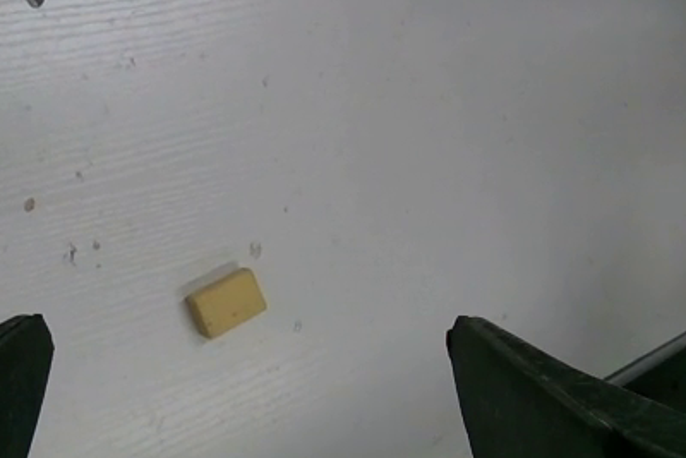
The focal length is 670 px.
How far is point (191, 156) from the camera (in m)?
0.316
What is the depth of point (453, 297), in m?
0.399
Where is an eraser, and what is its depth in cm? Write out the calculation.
Position in the image: (227, 302)
Opposite edges: (192, 320), (258, 287)
Span in pixels = sqrt((258 - 192)^2 + (320 - 287)^2) = 74 px
Physical span ≈ 3.5 cm
Depth = focal length * physical span / span in pixels = 670 * 3.5 / 74 = 31.7 cm
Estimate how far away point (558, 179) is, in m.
0.441
